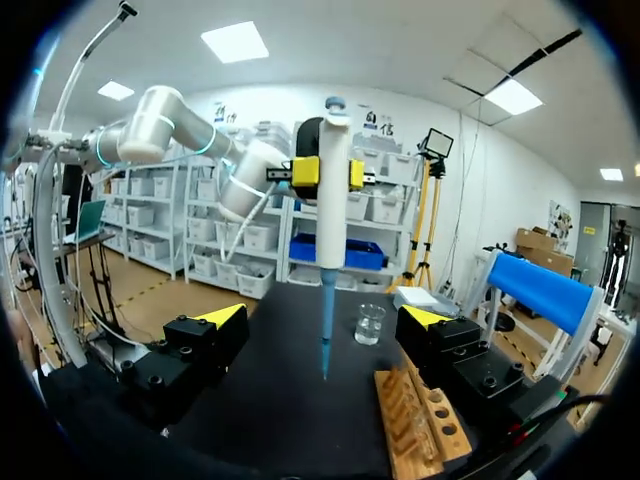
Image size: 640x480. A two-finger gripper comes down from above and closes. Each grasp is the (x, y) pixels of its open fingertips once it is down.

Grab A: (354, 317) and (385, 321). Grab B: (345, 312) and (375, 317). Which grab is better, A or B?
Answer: A

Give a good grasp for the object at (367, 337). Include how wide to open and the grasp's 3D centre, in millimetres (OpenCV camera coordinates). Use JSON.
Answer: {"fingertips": [[352, 317], [386, 324]], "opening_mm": 83, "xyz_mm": [107, 206, 458]}

